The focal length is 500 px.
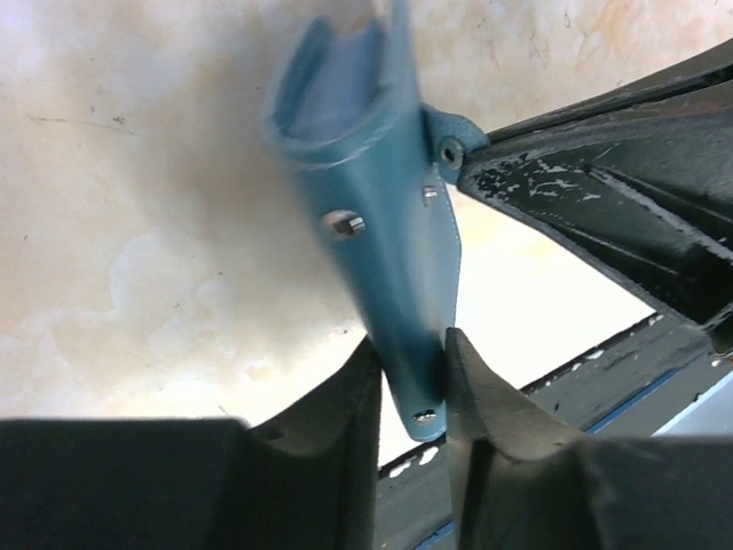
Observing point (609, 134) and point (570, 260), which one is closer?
point (609, 134)

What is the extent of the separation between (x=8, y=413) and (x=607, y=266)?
0.545 ft

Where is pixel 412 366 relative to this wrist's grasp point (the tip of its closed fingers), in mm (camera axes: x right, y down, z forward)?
(-3, 4, -21)

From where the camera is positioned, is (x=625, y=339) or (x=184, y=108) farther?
(x=625, y=339)

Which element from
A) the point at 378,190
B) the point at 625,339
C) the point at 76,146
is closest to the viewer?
the point at 378,190

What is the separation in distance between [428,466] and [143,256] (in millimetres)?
168

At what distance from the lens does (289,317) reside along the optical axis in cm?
17.2

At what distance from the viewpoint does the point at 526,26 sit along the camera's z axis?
0.175m

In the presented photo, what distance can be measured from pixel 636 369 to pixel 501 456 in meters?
0.317

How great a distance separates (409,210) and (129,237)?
7.6 centimetres

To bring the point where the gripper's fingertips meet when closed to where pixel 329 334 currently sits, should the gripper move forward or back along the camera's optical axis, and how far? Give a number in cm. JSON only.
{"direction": "forward", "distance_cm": 3.5}

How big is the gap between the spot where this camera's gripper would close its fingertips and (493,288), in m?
0.084

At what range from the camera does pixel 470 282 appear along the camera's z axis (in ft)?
0.690

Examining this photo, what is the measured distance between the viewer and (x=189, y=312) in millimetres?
154

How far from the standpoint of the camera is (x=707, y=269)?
125 mm

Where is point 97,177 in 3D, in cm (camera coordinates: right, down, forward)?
(-6.6, -2.4, 12.9)

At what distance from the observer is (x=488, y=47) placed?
0.171 meters

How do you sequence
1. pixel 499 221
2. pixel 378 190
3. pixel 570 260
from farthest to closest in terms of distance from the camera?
1. pixel 570 260
2. pixel 499 221
3. pixel 378 190

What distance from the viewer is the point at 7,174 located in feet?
0.396

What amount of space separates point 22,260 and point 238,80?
0.070 m

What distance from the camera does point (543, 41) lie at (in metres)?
0.182

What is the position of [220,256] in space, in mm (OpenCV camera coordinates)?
(-43, -6, 152)

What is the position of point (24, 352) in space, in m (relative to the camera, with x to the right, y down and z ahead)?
(-0.088, 0.020, 0.136)

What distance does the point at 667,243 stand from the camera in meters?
0.128

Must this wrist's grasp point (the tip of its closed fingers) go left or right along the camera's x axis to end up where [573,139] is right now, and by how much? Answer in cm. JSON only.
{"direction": "right", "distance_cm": 3.6}

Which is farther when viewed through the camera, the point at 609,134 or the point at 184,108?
the point at 184,108
